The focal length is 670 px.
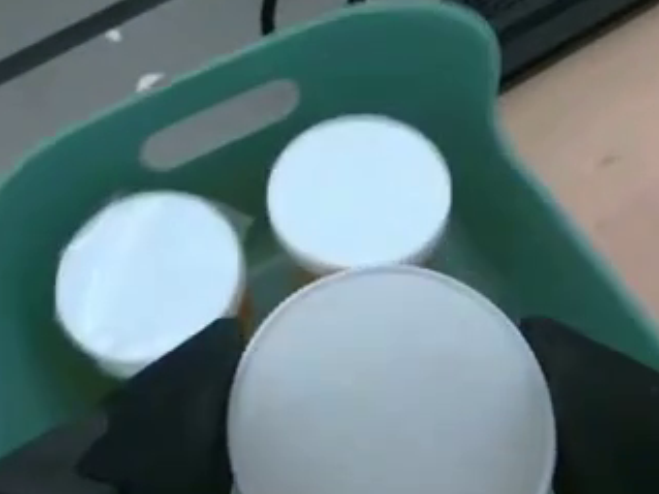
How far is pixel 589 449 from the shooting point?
0.277 ft

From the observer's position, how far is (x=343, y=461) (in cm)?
8.7

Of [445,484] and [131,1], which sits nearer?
[445,484]

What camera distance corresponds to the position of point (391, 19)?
0.174 m

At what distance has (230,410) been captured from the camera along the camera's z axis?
3.54 inches

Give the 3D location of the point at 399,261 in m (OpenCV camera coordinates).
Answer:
(0.016, 0.003, 0.154)

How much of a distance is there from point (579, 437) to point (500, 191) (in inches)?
4.52

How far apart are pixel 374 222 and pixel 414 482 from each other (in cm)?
8.0

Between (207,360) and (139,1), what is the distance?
1663 millimetres

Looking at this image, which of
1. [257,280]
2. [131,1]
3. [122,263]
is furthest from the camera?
[131,1]

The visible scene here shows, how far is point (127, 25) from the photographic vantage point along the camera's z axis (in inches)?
60.32

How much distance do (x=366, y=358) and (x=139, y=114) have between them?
0.353 ft

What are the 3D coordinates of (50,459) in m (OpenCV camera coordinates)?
(-0.026, 0.020, 0.063)

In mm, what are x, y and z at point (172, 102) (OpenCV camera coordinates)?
(-40, -37, 170)

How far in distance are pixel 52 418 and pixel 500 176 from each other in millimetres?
132

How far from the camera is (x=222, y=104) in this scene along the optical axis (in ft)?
0.608

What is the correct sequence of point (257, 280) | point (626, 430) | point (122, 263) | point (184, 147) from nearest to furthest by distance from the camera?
point (626, 430)
point (122, 263)
point (184, 147)
point (257, 280)

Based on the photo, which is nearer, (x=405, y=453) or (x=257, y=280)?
(x=405, y=453)

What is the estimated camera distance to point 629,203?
0.232 m

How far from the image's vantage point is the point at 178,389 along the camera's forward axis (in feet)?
0.261

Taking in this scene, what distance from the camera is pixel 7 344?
0.495ft

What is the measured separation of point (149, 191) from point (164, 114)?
0.076ft

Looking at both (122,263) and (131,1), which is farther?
(131,1)
